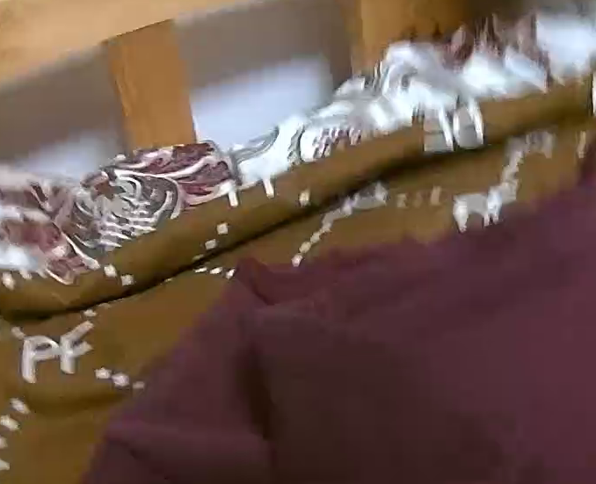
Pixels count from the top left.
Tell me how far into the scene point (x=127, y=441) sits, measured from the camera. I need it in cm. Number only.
21.3
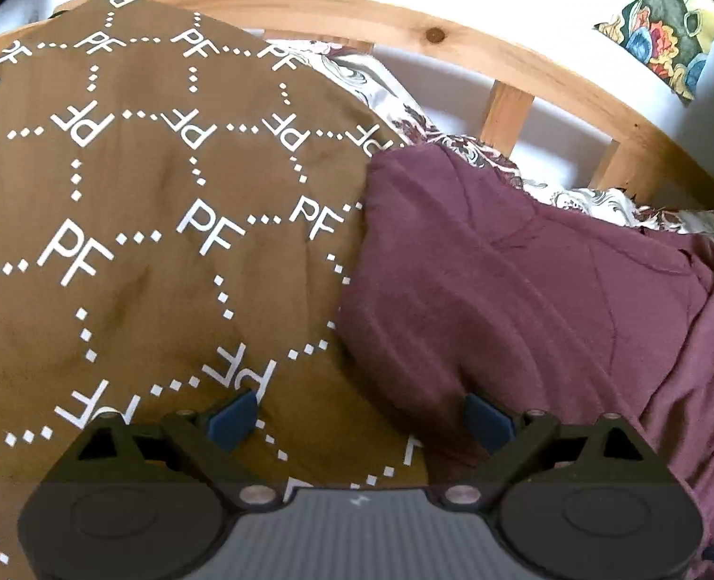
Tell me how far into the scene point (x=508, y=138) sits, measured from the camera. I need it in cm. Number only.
35.8
